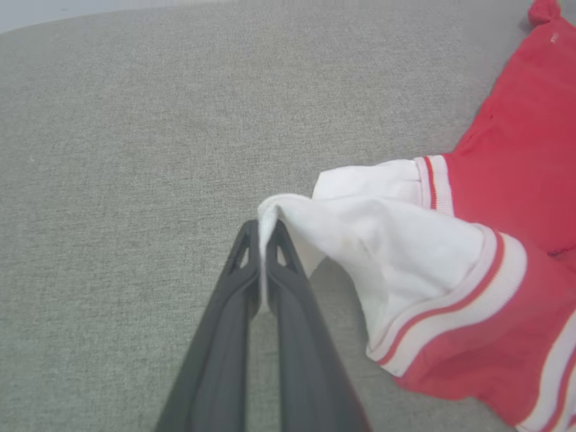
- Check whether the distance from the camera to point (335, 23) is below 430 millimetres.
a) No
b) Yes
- b
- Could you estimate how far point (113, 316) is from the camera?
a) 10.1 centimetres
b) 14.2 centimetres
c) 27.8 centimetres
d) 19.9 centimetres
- b
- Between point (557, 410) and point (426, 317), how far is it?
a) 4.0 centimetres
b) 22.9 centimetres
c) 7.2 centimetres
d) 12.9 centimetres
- c
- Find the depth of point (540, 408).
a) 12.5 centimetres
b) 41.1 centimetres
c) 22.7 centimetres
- a
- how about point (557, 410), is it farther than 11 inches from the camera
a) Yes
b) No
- b
